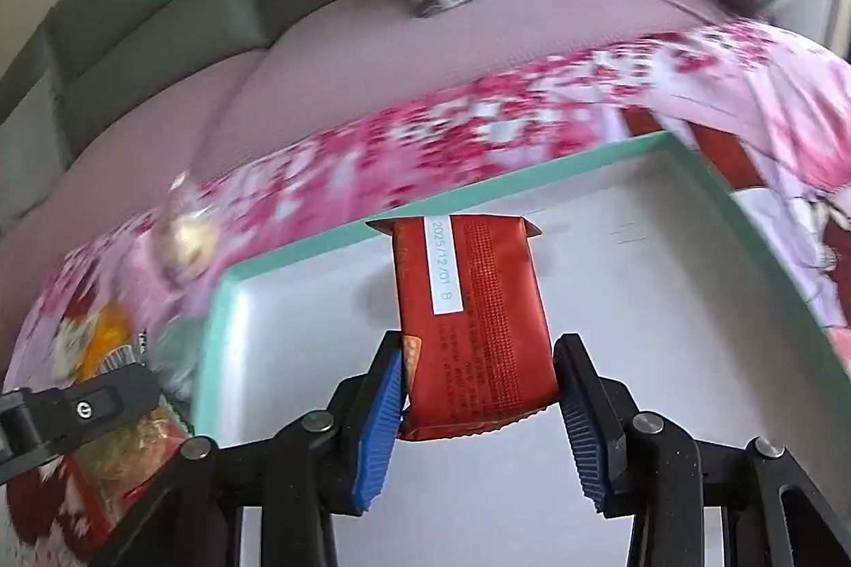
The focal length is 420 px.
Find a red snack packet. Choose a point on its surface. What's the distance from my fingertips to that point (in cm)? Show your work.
Where the fingertips would meet: pixel (481, 347), depth ~ 12.9 cm
Red snack packet: pixel (478, 359), depth ~ 10.6 cm
Ahead = object depth - fingertip depth = 10.6 - 12.9 = -2.3 cm
Right of the fingertips ~ -0.1 cm
Down from the fingertips ~ -0.4 cm
Distance = sqrt(ahead**2 + right**2 + down**2) = sqrt((-2.3)**2 + (-0.1)**2 + (-0.4)**2) = 2.3 cm
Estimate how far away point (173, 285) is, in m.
0.26
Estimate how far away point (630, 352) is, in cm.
17.7
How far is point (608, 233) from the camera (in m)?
0.22
